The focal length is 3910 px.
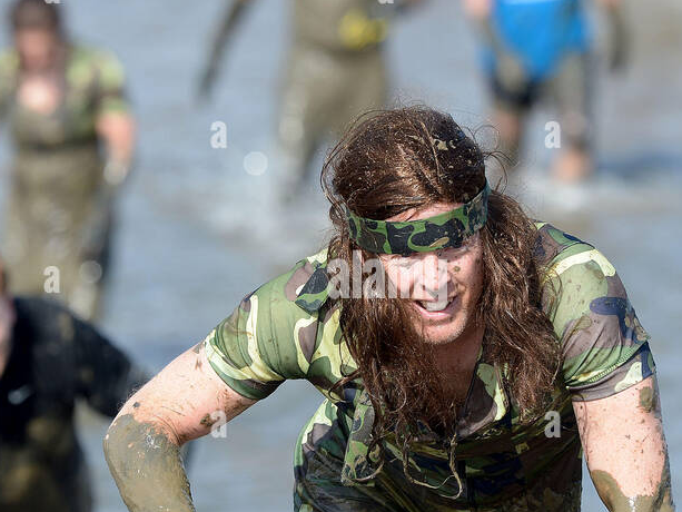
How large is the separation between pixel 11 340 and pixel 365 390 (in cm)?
336

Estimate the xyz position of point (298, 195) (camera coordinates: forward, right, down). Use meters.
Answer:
(21.48, -0.23, -0.33)

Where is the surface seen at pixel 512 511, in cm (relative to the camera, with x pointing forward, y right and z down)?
(784, 34, 51)

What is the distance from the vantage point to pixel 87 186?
16.3 metres

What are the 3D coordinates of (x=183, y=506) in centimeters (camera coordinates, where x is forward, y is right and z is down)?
(711, -29, 46)

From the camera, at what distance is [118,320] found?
18.7 meters

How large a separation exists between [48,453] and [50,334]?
46cm

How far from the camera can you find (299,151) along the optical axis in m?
20.8

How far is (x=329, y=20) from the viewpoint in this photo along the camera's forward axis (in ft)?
65.4

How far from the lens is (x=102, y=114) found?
628 inches

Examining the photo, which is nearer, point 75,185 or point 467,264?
point 467,264

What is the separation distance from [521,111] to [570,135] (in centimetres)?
68

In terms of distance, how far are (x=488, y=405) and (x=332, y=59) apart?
1302 cm

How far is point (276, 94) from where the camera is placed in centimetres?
2409

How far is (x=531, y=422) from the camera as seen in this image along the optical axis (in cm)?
736

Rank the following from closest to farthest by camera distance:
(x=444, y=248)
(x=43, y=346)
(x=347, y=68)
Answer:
(x=444, y=248) < (x=43, y=346) < (x=347, y=68)

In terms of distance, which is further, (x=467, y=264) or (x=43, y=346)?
(x=43, y=346)

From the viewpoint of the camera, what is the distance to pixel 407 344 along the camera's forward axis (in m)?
6.98

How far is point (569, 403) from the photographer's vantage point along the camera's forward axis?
7.44 meters

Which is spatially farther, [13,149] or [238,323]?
[13,149]

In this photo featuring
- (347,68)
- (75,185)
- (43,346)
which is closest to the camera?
(43,346)

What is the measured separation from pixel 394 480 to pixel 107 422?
8.03m

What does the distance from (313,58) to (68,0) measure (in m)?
8.57
